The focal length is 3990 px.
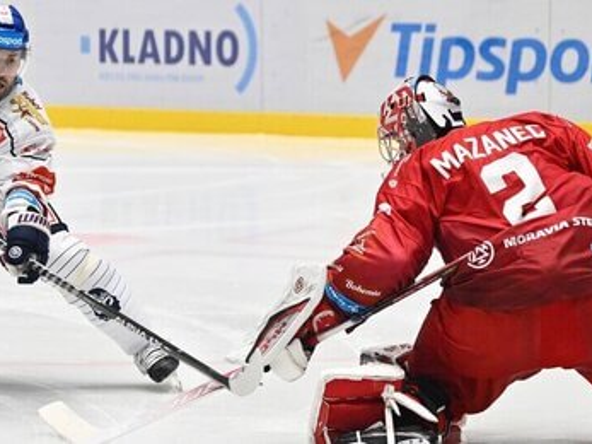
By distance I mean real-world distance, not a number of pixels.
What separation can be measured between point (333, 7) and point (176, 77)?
39.6 inches

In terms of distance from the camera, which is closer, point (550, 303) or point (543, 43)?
point (550, 303)

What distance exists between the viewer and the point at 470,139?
772 cm

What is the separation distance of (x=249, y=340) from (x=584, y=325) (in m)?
0.65

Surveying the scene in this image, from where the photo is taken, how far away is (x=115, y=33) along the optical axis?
70.4 feet

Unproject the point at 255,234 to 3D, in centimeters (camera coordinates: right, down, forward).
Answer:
(-15, 5, 1493)

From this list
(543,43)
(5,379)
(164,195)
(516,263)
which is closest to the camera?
(516,263)

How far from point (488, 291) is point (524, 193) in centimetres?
22

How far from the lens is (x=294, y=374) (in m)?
7.50

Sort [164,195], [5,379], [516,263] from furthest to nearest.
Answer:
[164,195] → [5,379] → [516,263]

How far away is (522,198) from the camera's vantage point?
758 centimetres

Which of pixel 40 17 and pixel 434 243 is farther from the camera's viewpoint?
pixel 40 17

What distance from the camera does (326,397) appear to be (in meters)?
7.59

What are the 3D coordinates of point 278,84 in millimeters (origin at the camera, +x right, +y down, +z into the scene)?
(-91, -729, 21189)

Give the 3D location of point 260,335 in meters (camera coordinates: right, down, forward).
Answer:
(-0.07, 0.21, 7.55)

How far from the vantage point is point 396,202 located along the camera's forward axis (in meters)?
7.54

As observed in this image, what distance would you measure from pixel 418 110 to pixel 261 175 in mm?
10300

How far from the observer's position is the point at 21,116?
31.4ft

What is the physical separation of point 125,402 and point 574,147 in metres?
1.86

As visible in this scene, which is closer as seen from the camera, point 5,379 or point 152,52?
point 5,379

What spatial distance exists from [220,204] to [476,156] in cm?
884

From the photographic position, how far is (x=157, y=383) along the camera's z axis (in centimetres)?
968

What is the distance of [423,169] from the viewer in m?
7.64
